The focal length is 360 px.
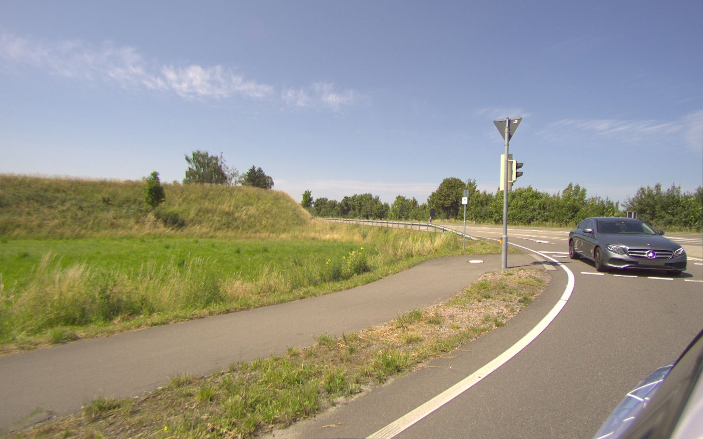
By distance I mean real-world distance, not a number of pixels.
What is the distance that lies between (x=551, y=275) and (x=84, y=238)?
1564 inches

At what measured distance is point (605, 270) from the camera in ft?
32.8

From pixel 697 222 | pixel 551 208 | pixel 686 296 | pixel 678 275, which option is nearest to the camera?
pixel 686 296

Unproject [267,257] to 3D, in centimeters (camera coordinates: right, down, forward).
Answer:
(-511, 261, 2340)

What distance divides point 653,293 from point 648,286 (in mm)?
792

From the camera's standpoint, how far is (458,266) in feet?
38.9

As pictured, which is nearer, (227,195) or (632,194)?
(632,194)

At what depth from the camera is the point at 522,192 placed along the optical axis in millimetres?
55364

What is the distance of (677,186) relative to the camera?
35787 mm

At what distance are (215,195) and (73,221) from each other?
1756 centimetres

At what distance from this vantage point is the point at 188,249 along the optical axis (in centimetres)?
2765

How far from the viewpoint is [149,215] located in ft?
136

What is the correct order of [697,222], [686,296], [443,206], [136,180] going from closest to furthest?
[686,296] < [697,222] < [136,180] < [443,206]

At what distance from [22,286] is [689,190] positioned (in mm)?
48638

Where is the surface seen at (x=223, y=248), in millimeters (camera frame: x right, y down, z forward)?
(-10112, 2622, 29717)

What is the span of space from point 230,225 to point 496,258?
3874 cm

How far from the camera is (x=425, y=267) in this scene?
11.8 meters

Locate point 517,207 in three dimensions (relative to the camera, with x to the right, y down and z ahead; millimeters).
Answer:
(25845, -1067, 55085)

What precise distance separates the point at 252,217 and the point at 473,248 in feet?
125

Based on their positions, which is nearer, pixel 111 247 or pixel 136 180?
pixel 111 247

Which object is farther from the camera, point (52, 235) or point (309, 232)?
point (309, 232)

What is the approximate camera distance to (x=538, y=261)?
12.1m

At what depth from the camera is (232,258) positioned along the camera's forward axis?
2249cm
